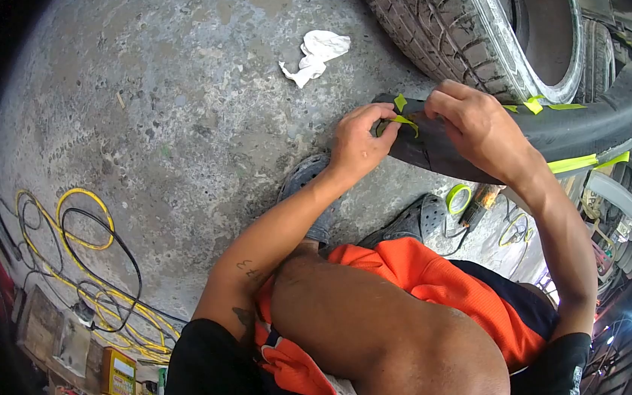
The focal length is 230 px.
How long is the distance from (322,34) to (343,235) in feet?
1.38

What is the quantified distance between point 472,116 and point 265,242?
0.927 ft

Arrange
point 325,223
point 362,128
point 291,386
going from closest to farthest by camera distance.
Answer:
point 291,386
point 362,128
point 325,223

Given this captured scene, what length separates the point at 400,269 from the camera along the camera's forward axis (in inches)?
13.14

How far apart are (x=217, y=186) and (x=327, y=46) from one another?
302mm

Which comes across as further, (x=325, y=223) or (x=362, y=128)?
(x=325, y=223)

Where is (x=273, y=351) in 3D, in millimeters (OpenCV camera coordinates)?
(-35, 115, 144)

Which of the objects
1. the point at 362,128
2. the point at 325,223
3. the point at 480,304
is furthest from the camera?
the point at 325,223

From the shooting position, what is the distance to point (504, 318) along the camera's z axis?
179mm

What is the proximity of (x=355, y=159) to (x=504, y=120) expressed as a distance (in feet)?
0.66

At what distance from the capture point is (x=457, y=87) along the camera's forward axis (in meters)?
0.18

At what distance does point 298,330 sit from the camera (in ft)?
0.50

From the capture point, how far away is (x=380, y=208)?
1.719 ft

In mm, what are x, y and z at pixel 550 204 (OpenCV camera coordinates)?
(243, 2, 147)

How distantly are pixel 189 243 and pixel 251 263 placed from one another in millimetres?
238

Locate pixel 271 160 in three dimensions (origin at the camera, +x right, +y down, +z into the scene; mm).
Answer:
(-79, -66, 402)

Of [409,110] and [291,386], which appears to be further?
[409,110]

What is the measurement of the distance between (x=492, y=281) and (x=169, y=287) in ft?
2.20

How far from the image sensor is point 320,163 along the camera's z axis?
0.38 metres

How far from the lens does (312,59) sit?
0.32 meters

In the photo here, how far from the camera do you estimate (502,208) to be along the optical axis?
68.6cm

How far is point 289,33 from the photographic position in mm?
300
